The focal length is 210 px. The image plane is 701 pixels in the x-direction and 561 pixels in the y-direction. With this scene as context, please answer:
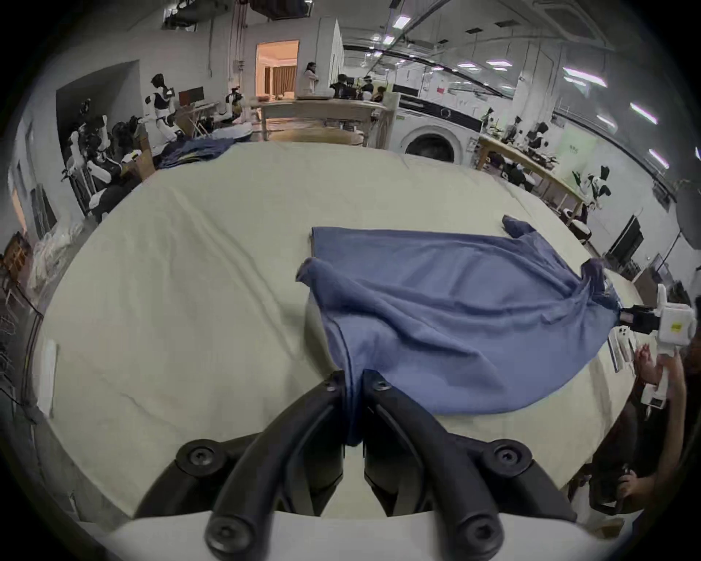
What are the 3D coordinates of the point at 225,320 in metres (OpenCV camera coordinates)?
(-0.149, 0.046, 0.215)

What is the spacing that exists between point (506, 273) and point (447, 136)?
1200 millimetres

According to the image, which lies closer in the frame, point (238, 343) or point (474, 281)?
point (238, 343)

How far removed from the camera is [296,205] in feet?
1.25

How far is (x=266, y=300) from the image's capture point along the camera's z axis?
9.45 inches

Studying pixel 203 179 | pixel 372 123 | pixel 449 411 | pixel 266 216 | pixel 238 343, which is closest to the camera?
pixel 449 411

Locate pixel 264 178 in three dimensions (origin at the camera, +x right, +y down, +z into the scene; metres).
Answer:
(-0.217, -0.259, 0.454)

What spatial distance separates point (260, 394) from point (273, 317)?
89 mm

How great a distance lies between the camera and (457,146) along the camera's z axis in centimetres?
105.5

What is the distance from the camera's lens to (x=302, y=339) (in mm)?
217

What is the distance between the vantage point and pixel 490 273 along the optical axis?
0.27m

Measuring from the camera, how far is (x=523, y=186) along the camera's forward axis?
9.498 ft

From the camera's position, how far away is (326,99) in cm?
99.8

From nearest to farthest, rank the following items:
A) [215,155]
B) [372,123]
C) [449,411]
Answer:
[449,411] < [215,155] < [372,123]

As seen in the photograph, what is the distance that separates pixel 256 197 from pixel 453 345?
17.14 inches

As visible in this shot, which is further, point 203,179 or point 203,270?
point 203,179

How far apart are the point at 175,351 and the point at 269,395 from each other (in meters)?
0.13

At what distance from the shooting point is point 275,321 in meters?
0.23

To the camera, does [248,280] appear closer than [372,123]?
Yes

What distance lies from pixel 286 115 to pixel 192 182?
101.8 centimetres

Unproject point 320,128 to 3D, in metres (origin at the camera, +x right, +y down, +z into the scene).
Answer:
(-0.271, -1.371, 1.535)

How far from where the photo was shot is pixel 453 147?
3.508 ft

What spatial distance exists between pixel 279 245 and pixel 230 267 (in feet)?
0.27
